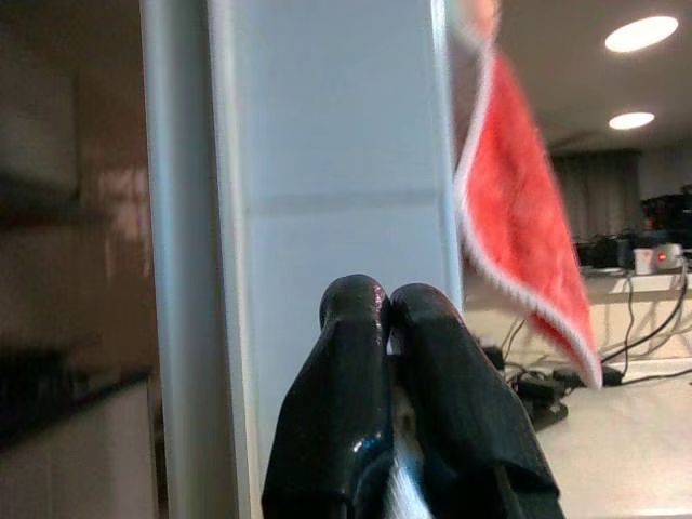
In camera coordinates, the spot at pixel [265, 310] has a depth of 27.9 cm.
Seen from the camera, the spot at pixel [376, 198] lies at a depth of 28.7 cm.
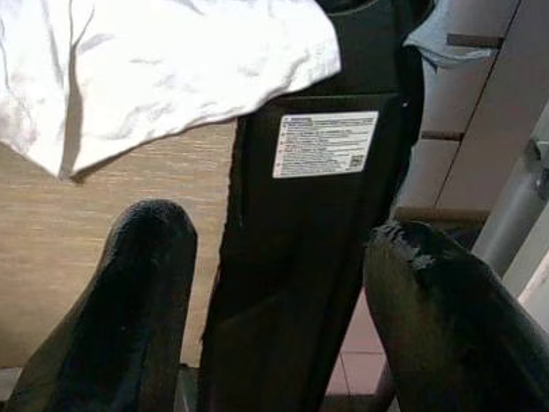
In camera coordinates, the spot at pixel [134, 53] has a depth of 27.7 cm.
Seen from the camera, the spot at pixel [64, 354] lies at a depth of 6.0 cm.
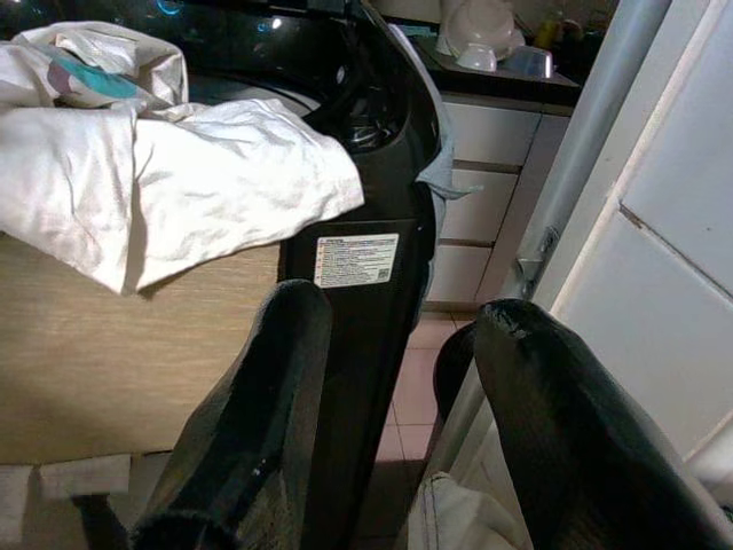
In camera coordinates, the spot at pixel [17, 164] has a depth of 24.2 cm.
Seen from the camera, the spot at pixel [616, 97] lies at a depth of 26.4 cm.
